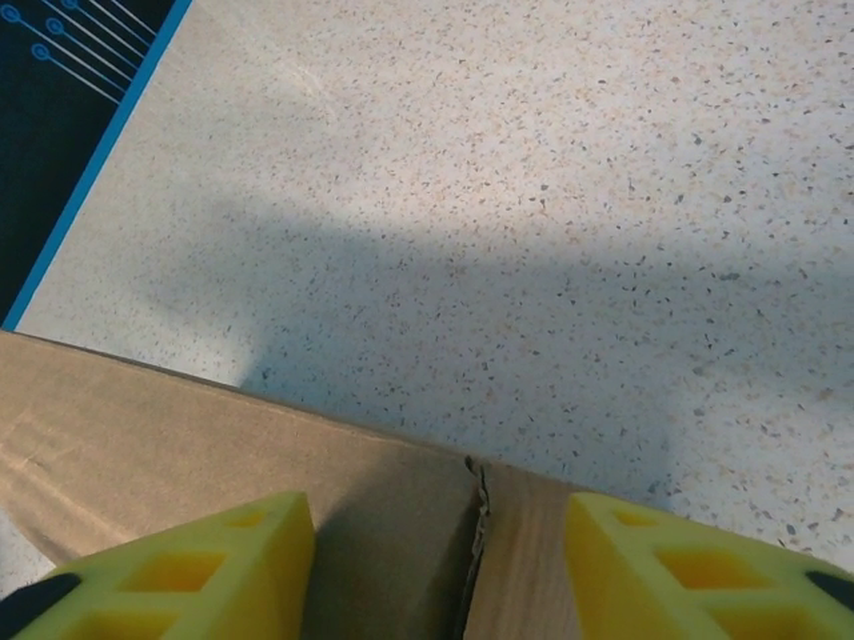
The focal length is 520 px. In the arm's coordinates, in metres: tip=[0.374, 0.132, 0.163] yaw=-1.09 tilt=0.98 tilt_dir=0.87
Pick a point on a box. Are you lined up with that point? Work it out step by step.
Box: pixel (200, 442)
Going straight down, the gripper lands at: (436, 519)
Error right in the picture ≈ -0.067 m
Error up in the picture ≈ 0.021 m
Picture right, in the arm's axes = (cos(yaw), sin(yaw)) = (cos(-1.09), sin(-1.09)) = (0.462, -0.887)
Picture up, in the arm's axes = (-sin(yaw), cos(yaw)) = (0.887, 0.462)
Move = error right × picture right + error up × picture up = -0.067 × (0.462, -0.887) + 0.021 × (0.887, 0.462) = (-0.012, 0.069) m
New position = tip + move = (0.374, 0.132) + (-0.012, 0.069) = (0.362, 0.201) m
Length of the move = √((-0.012)² + 0.069²) = 0.070 m
Lined up (within 0.02 m)? 0.070 ≥ 0.02, so no
